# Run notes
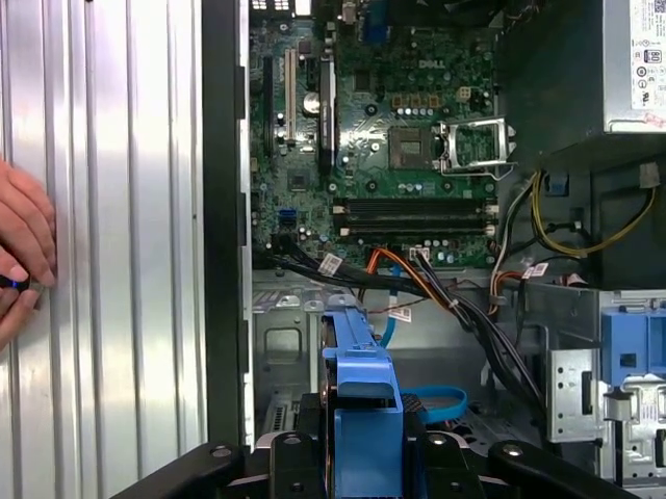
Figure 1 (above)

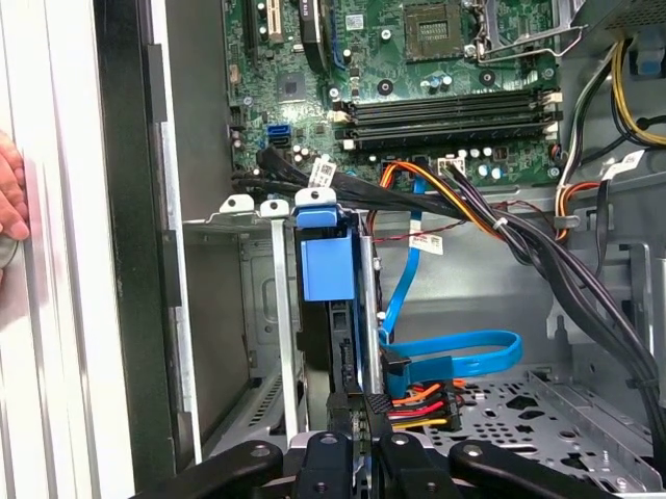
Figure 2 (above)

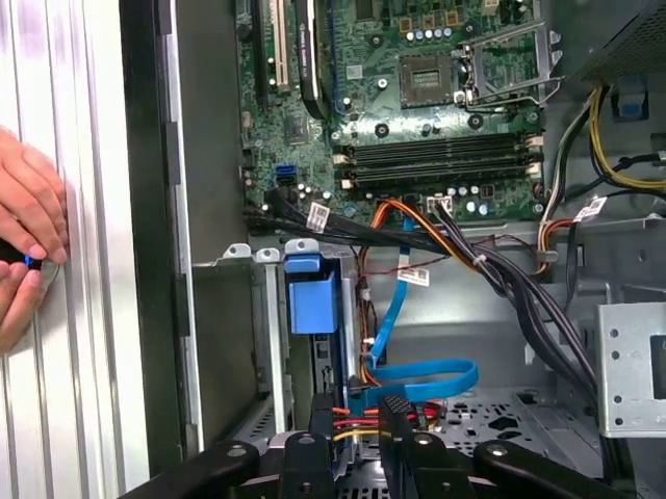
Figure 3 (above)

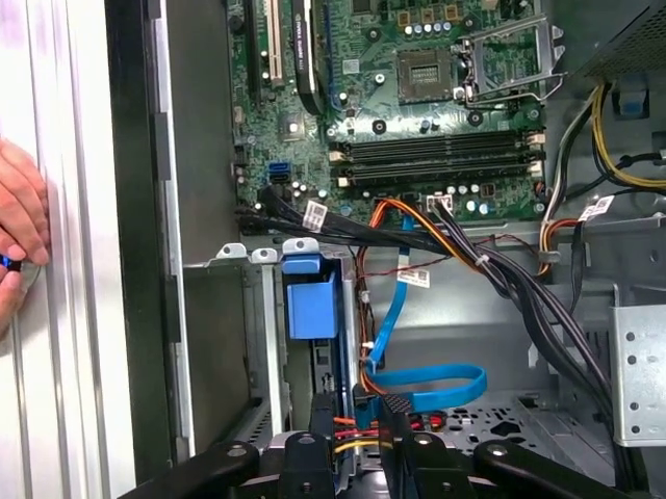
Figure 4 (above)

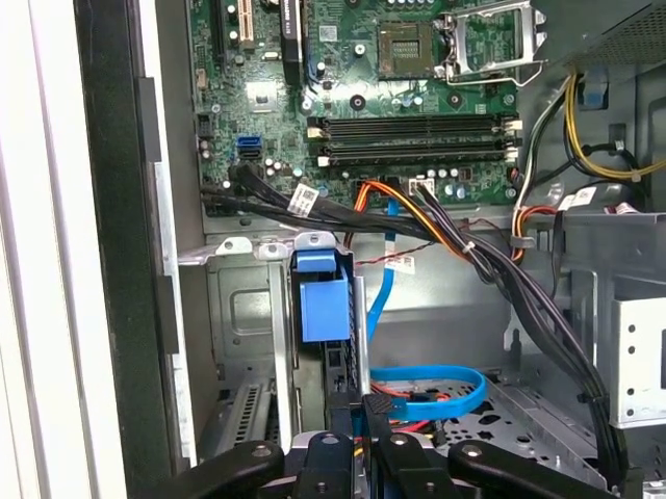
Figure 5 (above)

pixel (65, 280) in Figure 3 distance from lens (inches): 16
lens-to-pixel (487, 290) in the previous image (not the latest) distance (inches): 13
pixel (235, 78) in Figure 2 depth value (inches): 12
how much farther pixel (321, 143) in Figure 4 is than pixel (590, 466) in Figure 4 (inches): 4
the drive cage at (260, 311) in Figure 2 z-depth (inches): 13
